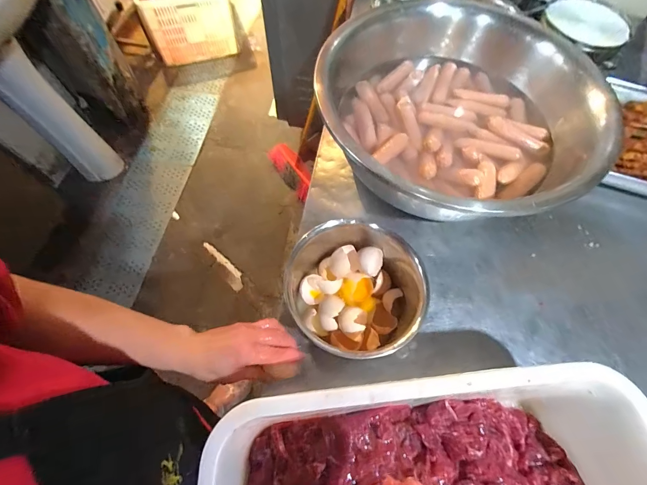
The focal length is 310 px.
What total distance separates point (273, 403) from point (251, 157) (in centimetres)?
145.6

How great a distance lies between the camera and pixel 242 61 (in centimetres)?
176.7

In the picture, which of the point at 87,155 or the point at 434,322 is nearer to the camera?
the point at 434,322

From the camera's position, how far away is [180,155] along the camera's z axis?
4.977ft

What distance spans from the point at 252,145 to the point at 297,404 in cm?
147.5

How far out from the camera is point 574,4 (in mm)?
652

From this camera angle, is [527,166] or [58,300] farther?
[527,166]

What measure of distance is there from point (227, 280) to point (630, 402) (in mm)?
1169

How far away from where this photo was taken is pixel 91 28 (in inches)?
46.08

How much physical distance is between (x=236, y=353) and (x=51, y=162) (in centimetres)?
141.3

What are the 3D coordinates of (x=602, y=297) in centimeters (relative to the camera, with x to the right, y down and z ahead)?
(46.0, 9.1, 51.3)

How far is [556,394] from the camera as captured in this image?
0.39 m

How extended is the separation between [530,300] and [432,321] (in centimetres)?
16.9

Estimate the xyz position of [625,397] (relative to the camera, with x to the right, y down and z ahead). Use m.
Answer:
(0.314, 0.161, 0.324)

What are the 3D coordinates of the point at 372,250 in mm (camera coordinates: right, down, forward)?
(70, 12, 446)

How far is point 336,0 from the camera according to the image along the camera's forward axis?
94.2cm

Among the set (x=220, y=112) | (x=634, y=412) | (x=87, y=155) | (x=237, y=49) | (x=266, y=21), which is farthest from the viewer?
(x=237, y=49)

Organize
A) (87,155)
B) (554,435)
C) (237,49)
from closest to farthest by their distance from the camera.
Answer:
(554,435)
(87,155)
(237,49)

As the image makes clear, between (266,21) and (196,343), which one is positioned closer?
(196,343)

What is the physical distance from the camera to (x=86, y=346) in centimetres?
31.7

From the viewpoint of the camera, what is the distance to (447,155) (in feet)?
1.75

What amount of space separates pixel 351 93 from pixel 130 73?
1.31m

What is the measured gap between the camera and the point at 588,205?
1.900 ft
